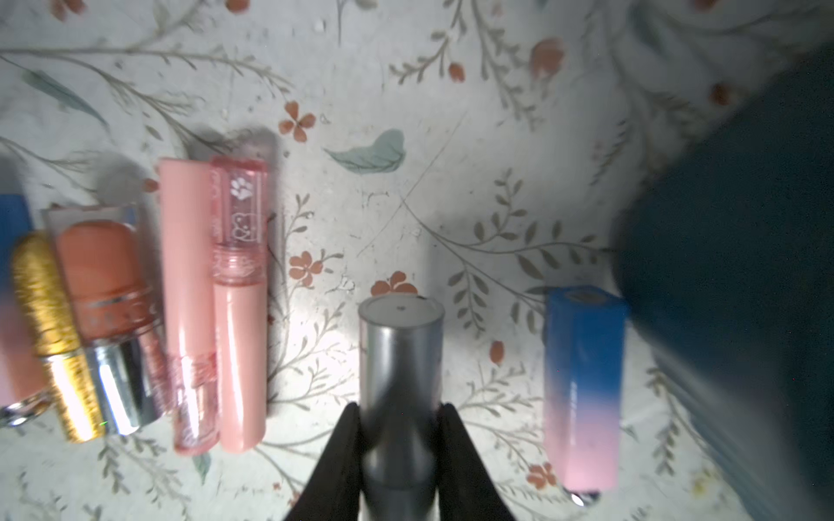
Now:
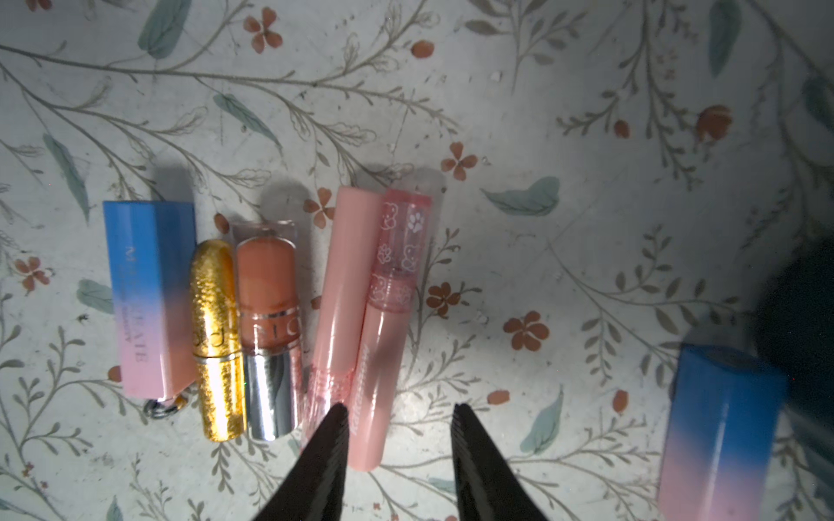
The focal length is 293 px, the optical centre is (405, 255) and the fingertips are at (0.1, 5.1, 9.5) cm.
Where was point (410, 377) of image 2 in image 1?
[287, 353]
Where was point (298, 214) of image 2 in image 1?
[139, 195]
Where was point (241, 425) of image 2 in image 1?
[106, 422]
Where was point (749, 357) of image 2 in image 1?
[603, 293]
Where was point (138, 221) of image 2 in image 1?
out of view
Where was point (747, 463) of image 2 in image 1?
[602, 397]
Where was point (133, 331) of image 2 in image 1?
out of view
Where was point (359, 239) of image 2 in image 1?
[188, 213]
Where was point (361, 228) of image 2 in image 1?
[189, 201]
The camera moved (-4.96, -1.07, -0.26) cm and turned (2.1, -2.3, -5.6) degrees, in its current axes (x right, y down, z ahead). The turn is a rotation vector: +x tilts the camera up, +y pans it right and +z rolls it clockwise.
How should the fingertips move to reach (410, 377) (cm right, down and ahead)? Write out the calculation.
Match in image 1: (287, 353)
Lens distortion: small
With the camera's turn undone = (287, 353) rotated by (-2.1, 2.3, 5.6) degrees = (290, 352)
Shift in x = 290 − 410 = -120 px
Pixels from centre = 290 − 405 = -115 px
Depth = (focal length × move right − pixels from centre × move ahead) / shift = (293 × (-4.96) − (-115) × (-0.26)) / (-120) = (-1453.28 − 29.9) / (-120) = -1483.18 / (-120) = 12.4 cm
Right of the camera ≈ 0.2 cm
Down from the camera ≈ 4.8 cm
Offset = (right, down, depth) − fingertips = (0.2, 4.8, 12.4) − (0.1, 5.1, 9.5) = (0.1, -0.3, 2.9) cm
If I closed now, would that point be between the fingertips? no
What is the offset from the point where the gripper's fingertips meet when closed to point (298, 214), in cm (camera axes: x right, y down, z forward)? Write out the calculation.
Match in image 1: (139, 195)
Lens distortion: small
With the camera's turn undone = (139, 195) rotated by (-2.1, 2.3, 5.6) degrees = (168, 184)
Shift in x = 168 − 298 = -130 px
Pixels from centre = 168 − 405 = -237 px
Depth = (focal length × move right − pixels from centre × move ahead) / shift = (293 × (-4.96) − (-237) × (-0.26)) / (-130) = (-1453.28 − 61.62) / (-130) = -1514.9 / (-130) = 11.7 cm
Right of the camera = (x − centre x) × depth / focal length = (298 − 405) × 11.7 / 293 = -4.3 cm
Down from the camera = (y − centre y) × depth / focal length = (214 − 255) × 11.7 / 293 = -1.6 cm
Offset = (right, down, depth) − fingertips = (-4.3, -1.6, 11.7) − (0.1, 5.1, 9.5) = (-4.4, -6.7, 2.2) cm
If I closed now, would that point be between the fingertips? no
